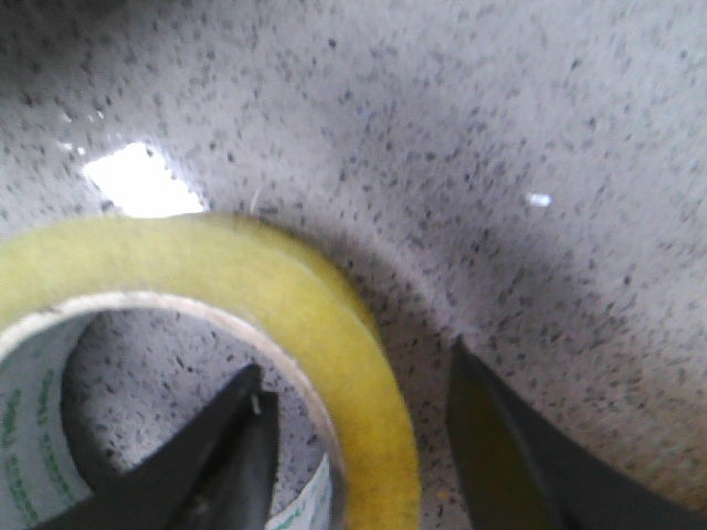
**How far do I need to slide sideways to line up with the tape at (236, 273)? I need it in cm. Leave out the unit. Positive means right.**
-2.4

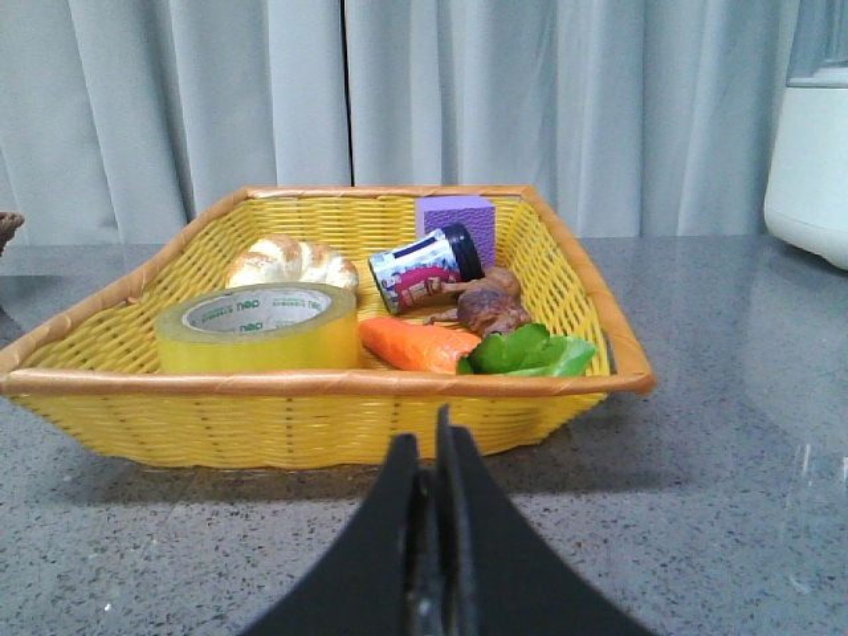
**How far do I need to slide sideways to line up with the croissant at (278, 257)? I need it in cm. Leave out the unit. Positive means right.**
-11.3

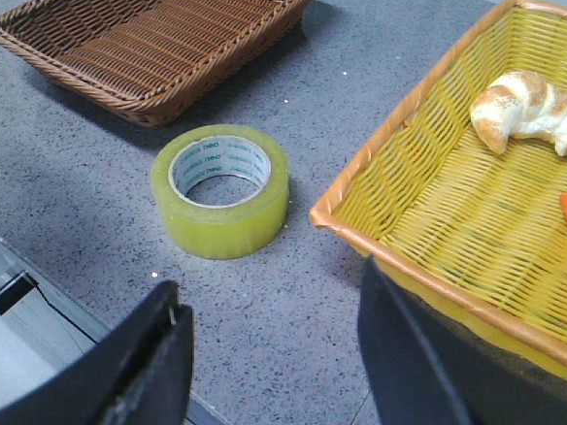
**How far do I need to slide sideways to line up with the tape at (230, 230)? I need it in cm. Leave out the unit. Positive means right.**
-2.9

